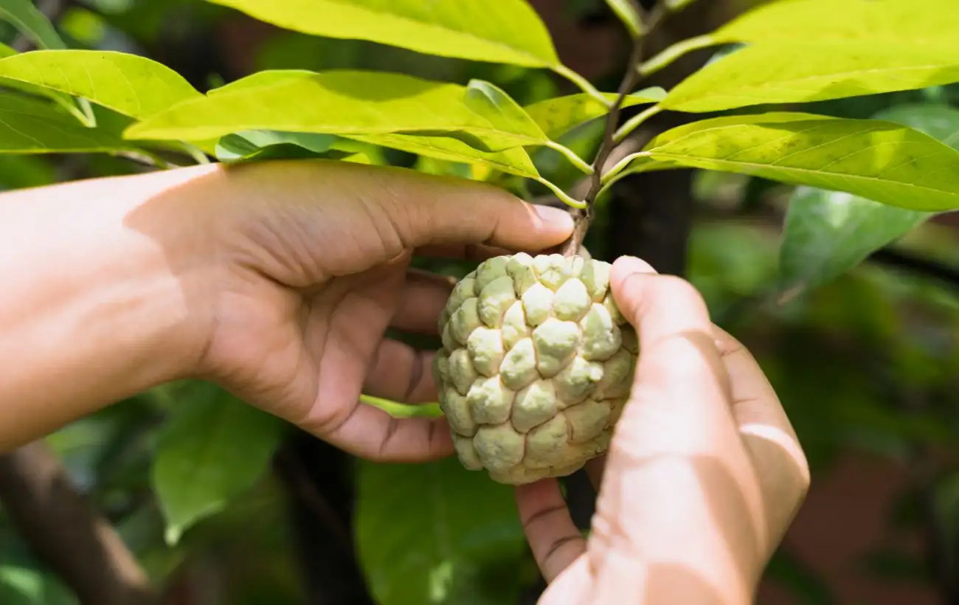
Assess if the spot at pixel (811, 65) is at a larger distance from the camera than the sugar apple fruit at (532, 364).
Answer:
no
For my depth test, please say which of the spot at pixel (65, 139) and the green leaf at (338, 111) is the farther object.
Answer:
spot at pixel (65, 139)
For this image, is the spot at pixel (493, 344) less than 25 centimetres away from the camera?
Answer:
no
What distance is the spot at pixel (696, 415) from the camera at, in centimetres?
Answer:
36.8
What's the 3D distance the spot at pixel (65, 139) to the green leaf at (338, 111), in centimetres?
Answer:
13.9
